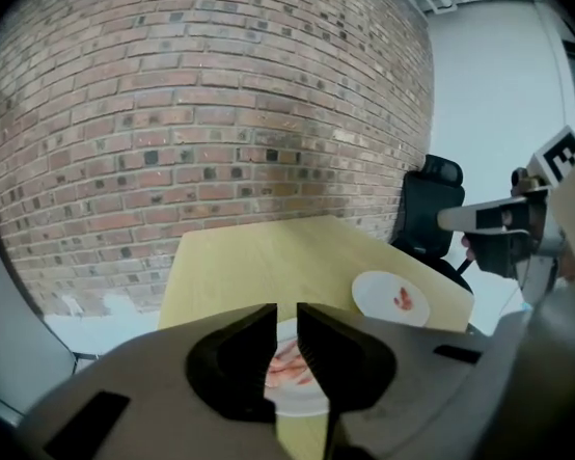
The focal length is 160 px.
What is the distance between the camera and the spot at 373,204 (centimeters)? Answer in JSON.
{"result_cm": 84.5}
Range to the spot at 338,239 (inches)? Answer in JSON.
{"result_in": 19.2}
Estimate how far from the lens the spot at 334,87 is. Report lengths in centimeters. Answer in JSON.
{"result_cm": 47.2}
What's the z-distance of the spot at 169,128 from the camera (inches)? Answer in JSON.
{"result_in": 13.2}
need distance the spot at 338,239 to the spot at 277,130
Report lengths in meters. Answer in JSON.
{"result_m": 0.417}
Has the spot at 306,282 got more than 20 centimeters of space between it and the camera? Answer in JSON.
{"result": true}
